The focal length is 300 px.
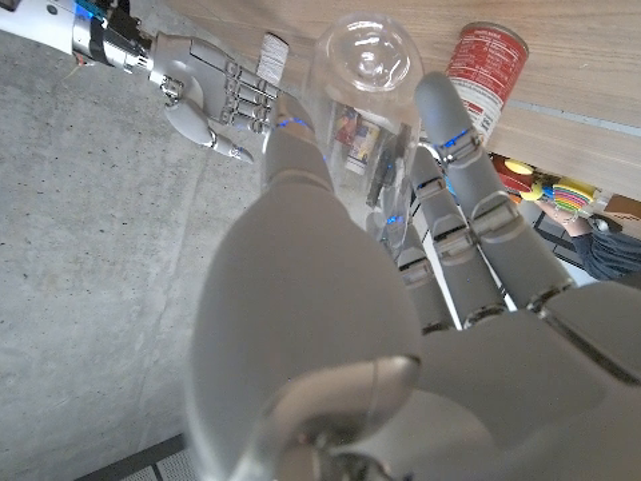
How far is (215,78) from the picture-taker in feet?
1.447

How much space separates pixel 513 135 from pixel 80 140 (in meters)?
0.989

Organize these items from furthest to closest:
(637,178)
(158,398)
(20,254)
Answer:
(158,398)
(20,254)
(637,178)

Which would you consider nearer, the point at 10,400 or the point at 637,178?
the point at 637,178

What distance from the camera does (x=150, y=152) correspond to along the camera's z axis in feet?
3.108

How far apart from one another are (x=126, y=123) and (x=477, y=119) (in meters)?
0.925

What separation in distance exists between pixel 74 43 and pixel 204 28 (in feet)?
1.956

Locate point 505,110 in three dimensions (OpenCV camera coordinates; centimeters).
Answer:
(25.4, -16.3, 38.3)

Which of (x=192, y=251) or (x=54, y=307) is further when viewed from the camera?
(x=192, y=251)

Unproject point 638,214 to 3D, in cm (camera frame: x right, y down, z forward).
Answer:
(68.2, -5.2, 55.6)

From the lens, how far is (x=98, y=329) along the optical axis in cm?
105.1

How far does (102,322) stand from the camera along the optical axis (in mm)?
1049

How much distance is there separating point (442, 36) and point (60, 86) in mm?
874

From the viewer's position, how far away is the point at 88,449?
120.0 centimetres

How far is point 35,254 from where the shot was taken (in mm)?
872

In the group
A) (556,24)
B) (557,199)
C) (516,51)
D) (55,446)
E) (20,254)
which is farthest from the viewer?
(55,446)

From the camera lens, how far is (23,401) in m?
0.995

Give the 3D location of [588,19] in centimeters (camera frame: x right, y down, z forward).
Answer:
(18.4, -13.9, 18.8)

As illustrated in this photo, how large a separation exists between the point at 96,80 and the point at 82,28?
0.539 metres

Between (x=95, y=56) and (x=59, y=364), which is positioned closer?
(x=95, y=56)

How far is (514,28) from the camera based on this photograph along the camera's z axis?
235 millimetres

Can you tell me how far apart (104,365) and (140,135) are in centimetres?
73.8

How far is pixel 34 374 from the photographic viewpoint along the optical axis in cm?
98.4
